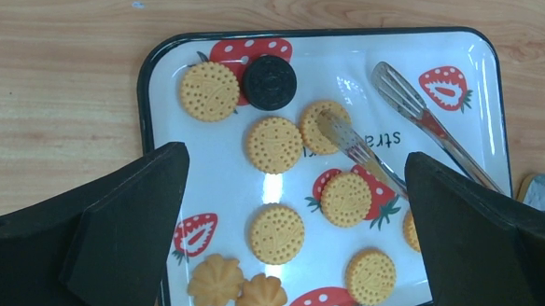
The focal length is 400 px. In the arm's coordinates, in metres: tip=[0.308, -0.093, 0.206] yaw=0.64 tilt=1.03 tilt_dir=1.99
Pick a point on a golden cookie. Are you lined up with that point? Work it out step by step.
Golden cookie: at (211, 87)
Going straight down, the gripper lands at: (215, 153)
Error right in the picture: about -0.007 m
Error up in the picture: about 0.053 m
Picture right, in the arm's axes = (cos(yaw), sin(yaw)) = (cos(0.64), sin(0.64)) = (0.802, 0.597)
Picture up, in the arm's axes = (-sin(yaw), cos(yaw)) = (-0.597, 0.802)
Move = error right * picture right + error up * picture up = -0.007 * (0.802, 0.597) + 0.053 * (-0.597, 0.802) = (-0.037, 0.038) m
New position = tip + move = (0.308, -0.093) + (-0.037, 0.038) = (0.271, -0.055) m
Length of the move = sqrt((-0.037)^2 + 0.038^2) = 0.053 m
Lined up (within 0.02 m)? 0.053 >= 0.02, so no
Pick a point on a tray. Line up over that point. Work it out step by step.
Tray: at (334, 55)
Going straight down, the gripper lands at: (215, 153)
Error right in the picture: about 0.104 m
Error up in the picture: about 0.091 m
Picture right, in the arm's axes = (cos(yaw), sin(yaw)) = (cos(0.64), sin(0.64)) = (0.802, 0.597)
Picture up, in the arm's axes = (-sin(yaw), cos(yaw)) = (-0.597, 0.802)
Move = error right * picture right + error up * picture up = 0.104 * (0.802, 0.597) + 0.091 * (-0.597, 0.802) = (0.029, 0.135) m
New position = tip + move = (0.308, -0.093) + (0.029, 0.135) = (0.337, 0.042) m
Length of the move = sqrt(0.029^2 + 0.135^2) = 0.138 m
Already lined up (within 0.02 m)? 0.138 >= 0.02, so no
